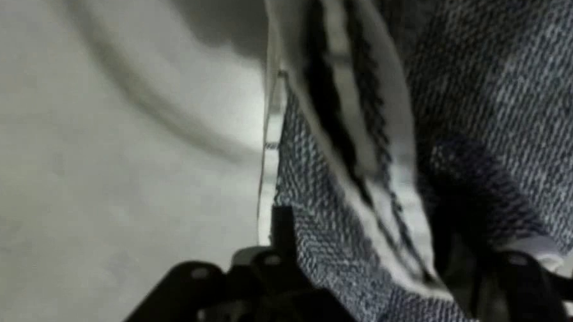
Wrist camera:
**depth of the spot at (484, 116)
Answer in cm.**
The spot at (484, 116) sits about 18.0 cm away.

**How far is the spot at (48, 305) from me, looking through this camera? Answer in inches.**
Approximately 11.8 in.

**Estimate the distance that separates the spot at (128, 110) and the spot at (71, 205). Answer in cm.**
roughly 7.1 cm

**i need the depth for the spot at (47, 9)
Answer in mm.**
It's 223 mm away.

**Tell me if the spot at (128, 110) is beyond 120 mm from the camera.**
Yes

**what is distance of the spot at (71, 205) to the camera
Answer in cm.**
Roughly 26.8 cm from the viewpoint.

